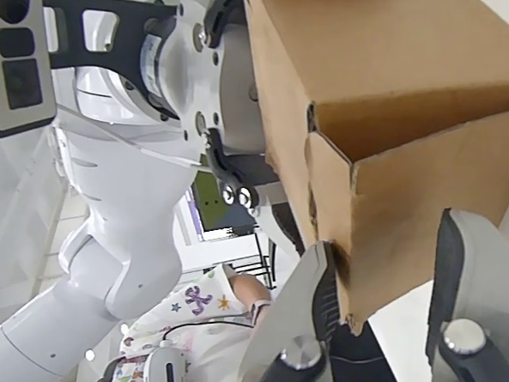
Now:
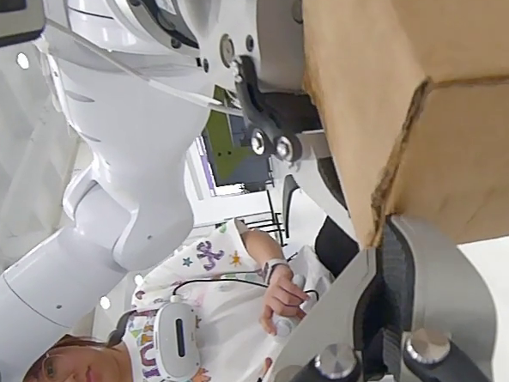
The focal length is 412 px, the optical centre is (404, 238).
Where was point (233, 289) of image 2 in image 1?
[222, 332]
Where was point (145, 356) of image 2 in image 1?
out of view
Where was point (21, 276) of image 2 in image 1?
[18, 328]
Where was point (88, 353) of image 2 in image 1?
out of view
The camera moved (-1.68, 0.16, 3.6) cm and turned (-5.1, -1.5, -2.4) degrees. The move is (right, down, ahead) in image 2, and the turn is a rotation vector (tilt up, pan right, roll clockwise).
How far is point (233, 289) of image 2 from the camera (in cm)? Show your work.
Same point in image 1: (222, 332)
Lens distortion: small
Corrected for the turn = (222, 332) rotated by (5.1, 1.5, 2.4) degrees = (234, 286)
Shift in y = 286 - 289 = -3 px, too small to triangulate
Depth by eye: about 85.4 cm
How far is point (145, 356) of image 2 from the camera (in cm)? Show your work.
Same point in image 1: out of view, so can't triangulate
Depth by eye: about 78.6 cm
